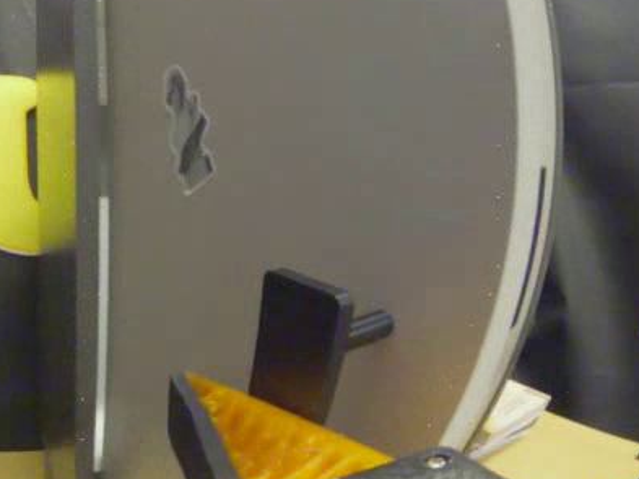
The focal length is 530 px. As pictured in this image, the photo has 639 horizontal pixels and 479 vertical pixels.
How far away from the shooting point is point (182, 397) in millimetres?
146

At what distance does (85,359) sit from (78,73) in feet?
0.73

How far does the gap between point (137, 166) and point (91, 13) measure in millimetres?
116

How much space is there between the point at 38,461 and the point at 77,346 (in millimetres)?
645

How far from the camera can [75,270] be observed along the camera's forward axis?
31.0cm

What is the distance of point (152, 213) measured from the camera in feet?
0.93

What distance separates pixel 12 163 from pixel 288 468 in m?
0.71

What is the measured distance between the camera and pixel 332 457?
11.9 cm

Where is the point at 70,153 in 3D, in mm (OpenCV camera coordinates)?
(-158, -62, 299)

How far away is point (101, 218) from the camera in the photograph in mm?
311

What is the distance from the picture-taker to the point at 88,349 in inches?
13.06

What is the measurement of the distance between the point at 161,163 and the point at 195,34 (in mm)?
82

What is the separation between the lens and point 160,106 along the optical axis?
26.2cm

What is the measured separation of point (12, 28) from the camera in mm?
633

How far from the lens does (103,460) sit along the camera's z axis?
0.37 metres

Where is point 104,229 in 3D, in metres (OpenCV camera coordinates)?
(-0.137, -0.006, 0.315)

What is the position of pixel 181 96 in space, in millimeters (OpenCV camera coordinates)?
(-68, -82, 246)
